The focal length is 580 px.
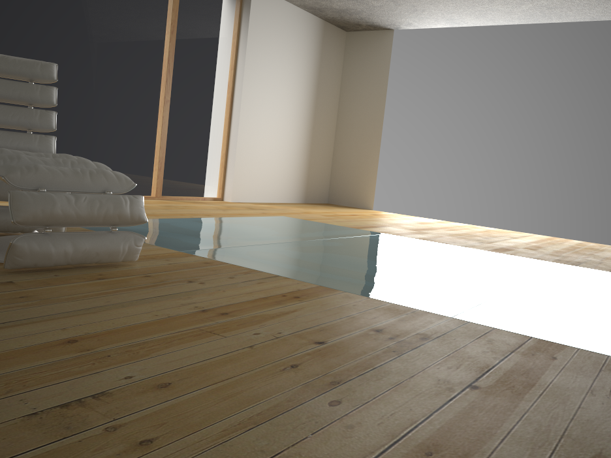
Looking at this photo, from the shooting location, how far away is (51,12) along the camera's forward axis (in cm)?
464

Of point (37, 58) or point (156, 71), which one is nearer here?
point (37, 58)

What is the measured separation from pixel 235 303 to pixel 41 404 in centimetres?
96

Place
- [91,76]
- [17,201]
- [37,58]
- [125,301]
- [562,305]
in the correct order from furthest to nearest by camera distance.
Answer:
[91,76] → [37,58] → [562,305] → [17,201] → [125,301]

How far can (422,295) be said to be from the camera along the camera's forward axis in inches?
99.5

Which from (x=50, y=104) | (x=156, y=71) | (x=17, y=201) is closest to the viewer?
(x=17, y=201)

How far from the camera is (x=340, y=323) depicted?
192cm

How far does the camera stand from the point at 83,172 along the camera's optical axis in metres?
2.36

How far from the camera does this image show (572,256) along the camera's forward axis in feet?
15.7

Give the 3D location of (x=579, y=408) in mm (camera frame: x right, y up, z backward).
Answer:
(654, -428, -1396)

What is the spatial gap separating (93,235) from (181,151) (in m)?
3.84

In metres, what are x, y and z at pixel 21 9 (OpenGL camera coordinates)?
(-2.21, 1.71, -4.43)

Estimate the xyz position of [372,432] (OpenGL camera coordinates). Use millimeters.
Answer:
(131, -398, -1146)

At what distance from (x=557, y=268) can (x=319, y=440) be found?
130 inches

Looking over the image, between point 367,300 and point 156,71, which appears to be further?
point 156,71

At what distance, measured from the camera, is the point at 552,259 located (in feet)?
14.4

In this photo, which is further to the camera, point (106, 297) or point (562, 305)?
point (562, 305)

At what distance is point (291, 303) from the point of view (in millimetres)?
2117

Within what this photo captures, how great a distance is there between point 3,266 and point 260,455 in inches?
59.4

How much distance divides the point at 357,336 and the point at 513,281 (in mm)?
1688

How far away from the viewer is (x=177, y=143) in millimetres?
5984

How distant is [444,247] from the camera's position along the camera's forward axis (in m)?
4.42

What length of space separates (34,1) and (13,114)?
1.69m
